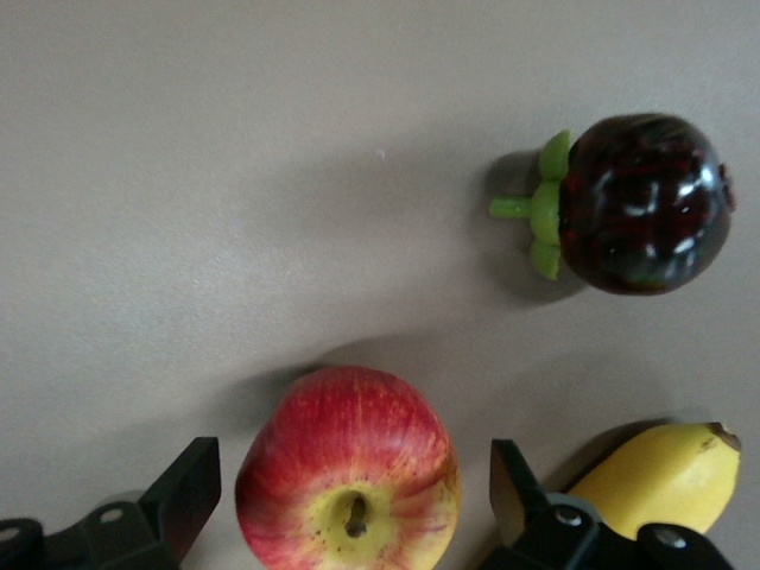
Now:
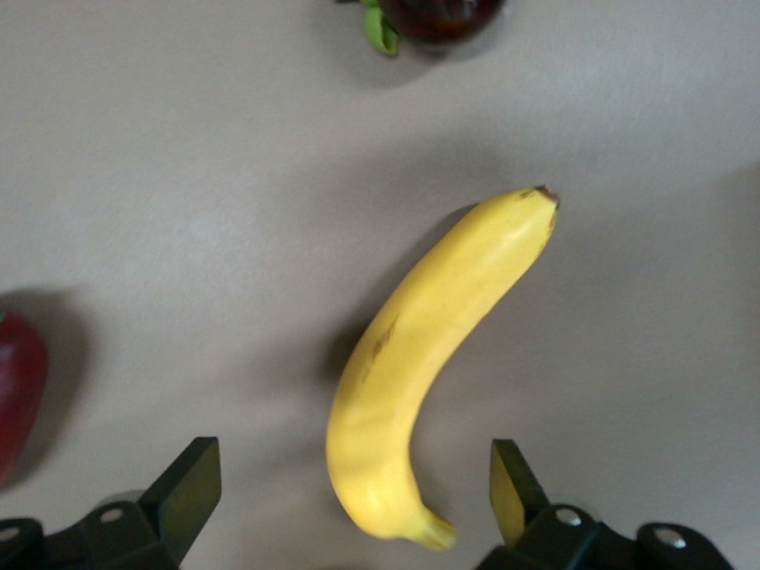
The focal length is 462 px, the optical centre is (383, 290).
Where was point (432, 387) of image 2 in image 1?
out of view
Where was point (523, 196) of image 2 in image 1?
[705, 446]
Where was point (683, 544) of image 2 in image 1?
on the gripper
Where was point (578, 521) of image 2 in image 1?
on the gripper
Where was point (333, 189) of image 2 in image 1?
[476, 408]
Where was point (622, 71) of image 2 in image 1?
out of view
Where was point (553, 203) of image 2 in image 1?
[736, 452]
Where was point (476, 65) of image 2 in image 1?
hidden
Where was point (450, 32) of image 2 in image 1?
[647, 288]
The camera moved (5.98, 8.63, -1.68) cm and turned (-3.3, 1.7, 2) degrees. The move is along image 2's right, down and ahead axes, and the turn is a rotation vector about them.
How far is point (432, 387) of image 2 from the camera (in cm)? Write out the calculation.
Same point in image 1: out of view, so can't triangulate
Depth by eye ≈ 24.3 cm
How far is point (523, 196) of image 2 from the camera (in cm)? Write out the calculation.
Same point in image 1: (705, 446)
Lens distortion: small
With the camera's turn undone = (705, 446) rotated by (3.3, -1.7, -2) degrees = (685, 404)
Shift in y = 404 - 196 = 208 px
Pixels from centre = 404 - 290 = 114 px
Depth = (focal length * move down - pixels from centre * move ahead) / shift = (462 * 8.63 - 114 * (-1.68)) / 208 = (3987.06 - (-191.52)) / 208 = 4178.58 / 208 = 20.1 cm
